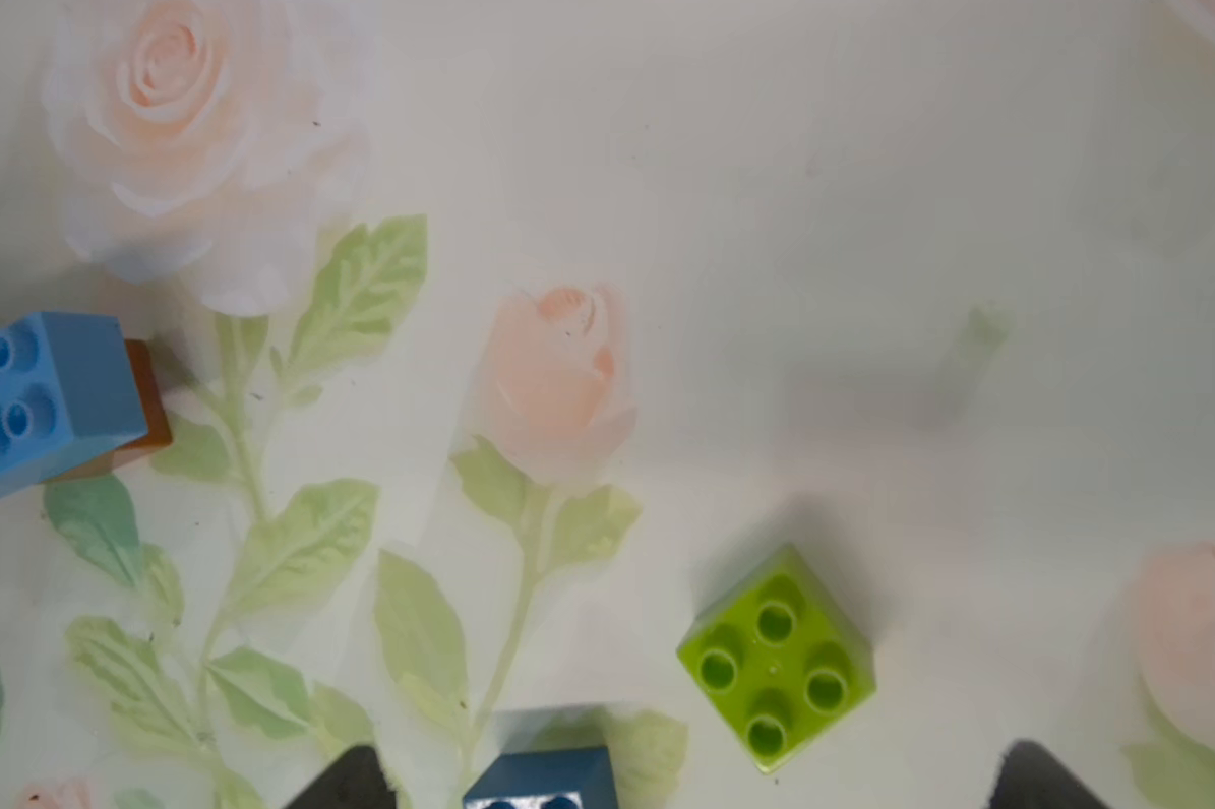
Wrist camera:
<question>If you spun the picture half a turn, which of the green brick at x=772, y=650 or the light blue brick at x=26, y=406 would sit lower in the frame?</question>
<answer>The light blue brick</answer>
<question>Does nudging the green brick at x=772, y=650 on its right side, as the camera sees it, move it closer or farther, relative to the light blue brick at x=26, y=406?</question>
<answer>Closer</answer>
